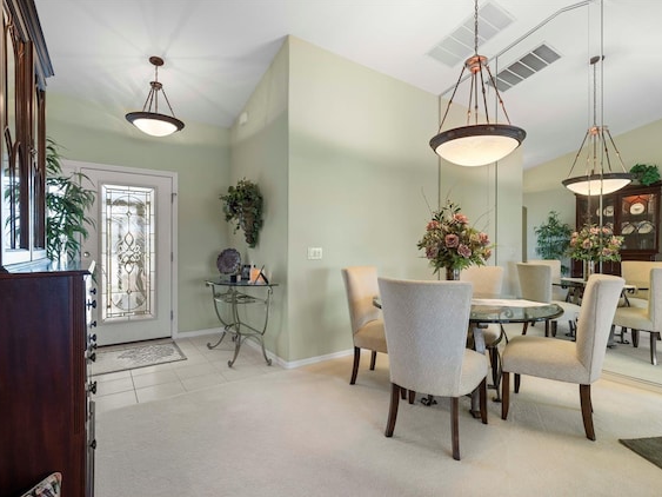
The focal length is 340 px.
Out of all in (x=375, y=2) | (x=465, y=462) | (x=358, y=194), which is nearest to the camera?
(x=465, y=462)

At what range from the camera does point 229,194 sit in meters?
4.00

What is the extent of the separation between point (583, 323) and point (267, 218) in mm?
2984

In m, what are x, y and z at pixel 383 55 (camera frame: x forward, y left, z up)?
(3.67, -0.59, 2.11)

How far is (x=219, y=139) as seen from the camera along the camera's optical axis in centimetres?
487

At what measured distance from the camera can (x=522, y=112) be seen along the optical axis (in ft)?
13.0

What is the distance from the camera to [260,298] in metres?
3.96

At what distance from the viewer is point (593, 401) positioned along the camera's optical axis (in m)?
2.54

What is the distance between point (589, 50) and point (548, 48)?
0.40 metres

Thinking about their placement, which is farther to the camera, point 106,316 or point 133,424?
point 106,316

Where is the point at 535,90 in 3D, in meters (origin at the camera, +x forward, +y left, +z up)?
(3.75, -2.37, 1.82)

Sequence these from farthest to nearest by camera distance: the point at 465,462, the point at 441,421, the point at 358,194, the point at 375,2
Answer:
1. the point at 358,194
2. the point at 375,2
3. the point at 441,421
4. the point at 465,462

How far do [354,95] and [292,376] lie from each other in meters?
3.05

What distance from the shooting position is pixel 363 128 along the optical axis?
386cm

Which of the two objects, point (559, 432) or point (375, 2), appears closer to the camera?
point (559, 432)

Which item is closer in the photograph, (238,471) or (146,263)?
(238,471)

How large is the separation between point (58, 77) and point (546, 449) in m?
5.42

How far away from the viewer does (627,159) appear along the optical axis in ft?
9.62

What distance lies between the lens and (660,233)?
274 cm

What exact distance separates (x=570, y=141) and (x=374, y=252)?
2.34 metres

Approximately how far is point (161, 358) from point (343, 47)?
389 cm

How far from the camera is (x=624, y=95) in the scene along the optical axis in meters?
2.93

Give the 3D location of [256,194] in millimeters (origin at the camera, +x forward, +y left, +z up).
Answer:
(3892, 834, 610)
